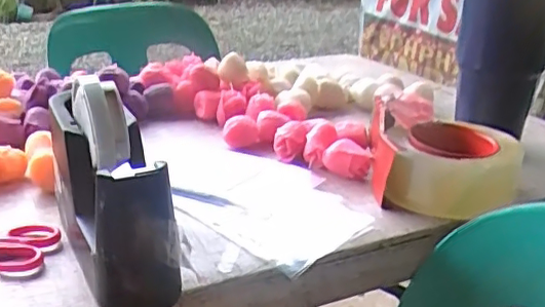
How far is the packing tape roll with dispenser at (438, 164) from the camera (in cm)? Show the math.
Edge pixels: (372, 153), (524, 153)
Actual size ≈ 14.8 cm
Apparent size = 524 − 372 = 152 px
Focal length ≈ 610 px
Distance = focal length × actual size ÷ apparent size = 610 × 14.8 ÷ 152 = 59.4 cm
